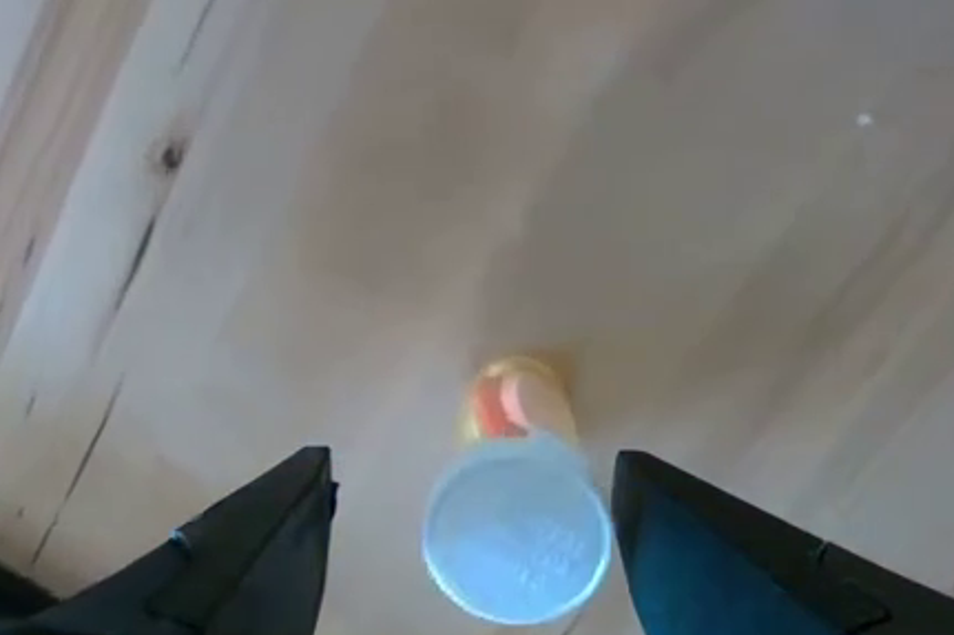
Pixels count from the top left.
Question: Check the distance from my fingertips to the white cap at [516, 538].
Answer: 0.9 cm.

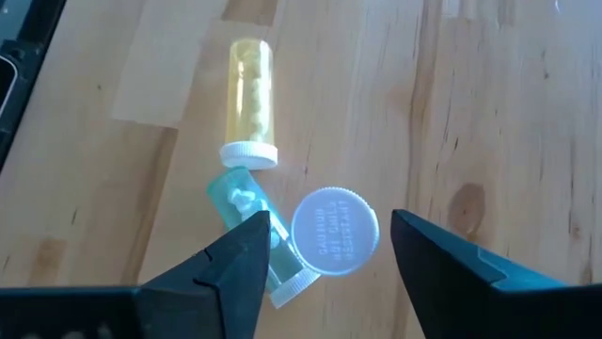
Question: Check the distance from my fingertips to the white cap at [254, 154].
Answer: 5.4 cm.

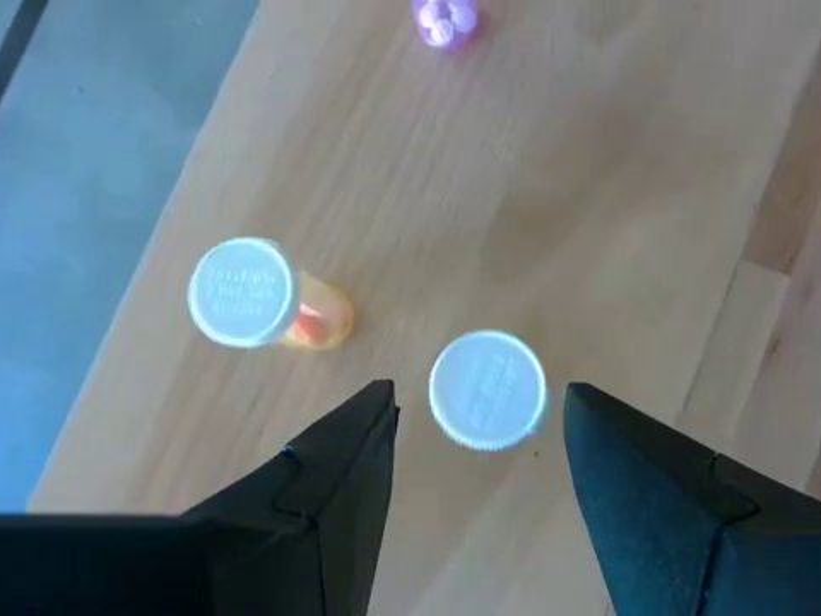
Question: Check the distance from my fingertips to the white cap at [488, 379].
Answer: 1.5 cm.

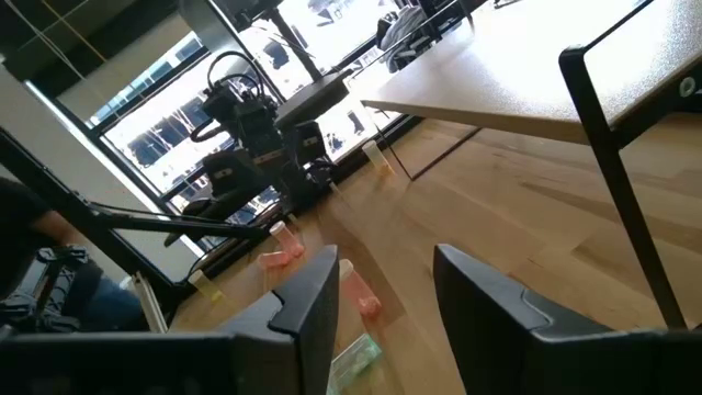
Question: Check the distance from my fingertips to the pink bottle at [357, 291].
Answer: 31.6 cm.

